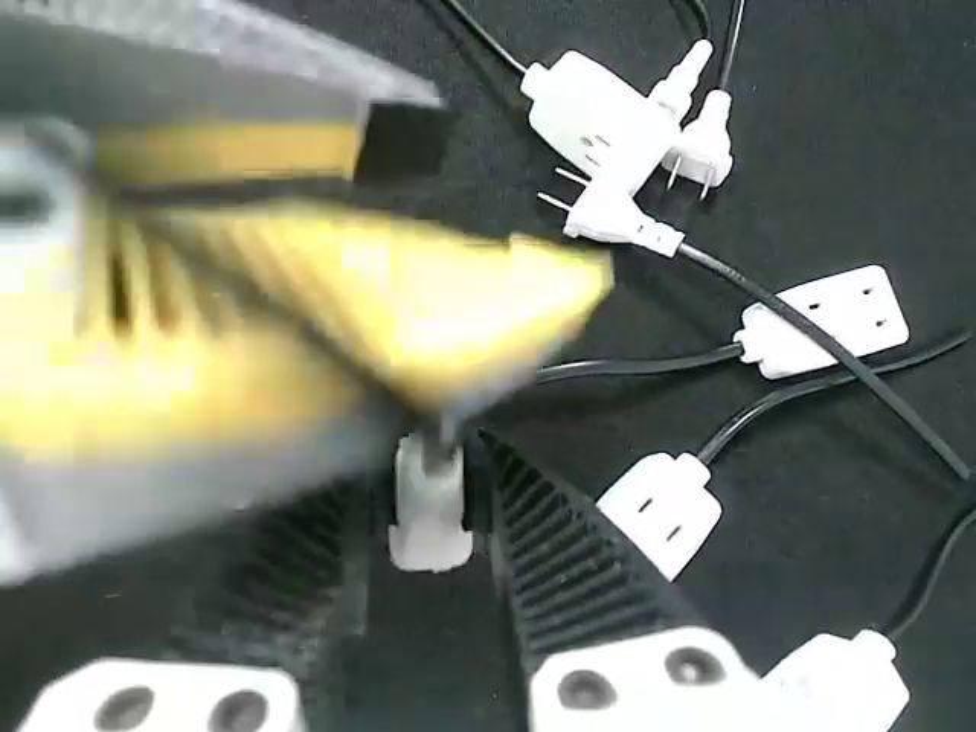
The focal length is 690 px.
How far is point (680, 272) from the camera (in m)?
0.259
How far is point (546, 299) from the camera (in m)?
0.079
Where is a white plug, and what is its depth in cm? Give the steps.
Location: (429, 520)
Endpoints: (395, 503), (464, 503)
Span in the image = 464 − 395 = 69 px
Physical span ≈ 1.2 cm
Distance = focal length × physical span / span in the image = 690 × 1.2 / 69 = 12.0 cm
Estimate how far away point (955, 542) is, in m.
0.248
